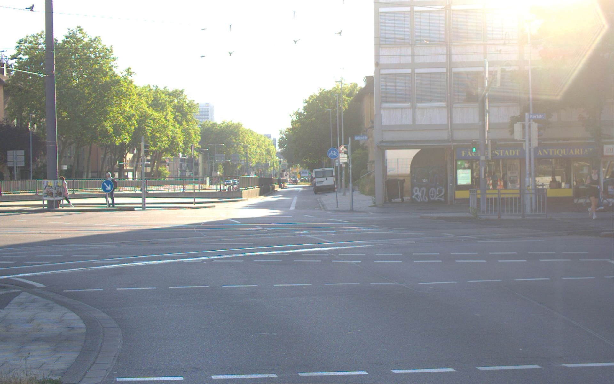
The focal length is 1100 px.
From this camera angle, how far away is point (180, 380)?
8.14 meters

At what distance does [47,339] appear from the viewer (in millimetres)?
10173

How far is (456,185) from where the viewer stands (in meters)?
59.0

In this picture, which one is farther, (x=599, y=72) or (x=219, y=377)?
(x=599, y=72)

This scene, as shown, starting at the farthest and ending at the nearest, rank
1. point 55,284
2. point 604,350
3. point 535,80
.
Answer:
1. point 535,80
2. point 55,284
3. point 604,350

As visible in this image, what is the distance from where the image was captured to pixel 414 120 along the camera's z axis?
55.2m

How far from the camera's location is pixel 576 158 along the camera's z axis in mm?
61150

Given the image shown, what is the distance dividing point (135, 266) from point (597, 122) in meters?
36.3

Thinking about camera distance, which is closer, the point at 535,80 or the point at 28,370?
the point at 28,370

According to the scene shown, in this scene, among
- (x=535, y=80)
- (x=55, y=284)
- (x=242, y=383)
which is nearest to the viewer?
(x=242, y=383)

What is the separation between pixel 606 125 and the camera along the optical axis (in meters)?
49.9

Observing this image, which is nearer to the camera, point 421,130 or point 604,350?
point 604,350

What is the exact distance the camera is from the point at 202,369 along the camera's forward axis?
340 inches

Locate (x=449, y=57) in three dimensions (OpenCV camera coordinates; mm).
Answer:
(7233, -6532, 54967)

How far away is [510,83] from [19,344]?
37.3m

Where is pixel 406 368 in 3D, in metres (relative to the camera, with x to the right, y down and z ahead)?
(0.81, 1.42, 8.69)

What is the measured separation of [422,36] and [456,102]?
3.71 metres

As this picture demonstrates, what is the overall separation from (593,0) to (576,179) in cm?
996

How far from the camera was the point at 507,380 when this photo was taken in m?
8.19

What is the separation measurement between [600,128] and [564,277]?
35592mm

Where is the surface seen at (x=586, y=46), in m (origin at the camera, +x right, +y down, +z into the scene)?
(12.48, -6.21, 48.56)

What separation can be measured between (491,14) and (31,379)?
4954cm

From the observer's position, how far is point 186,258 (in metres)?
19.9
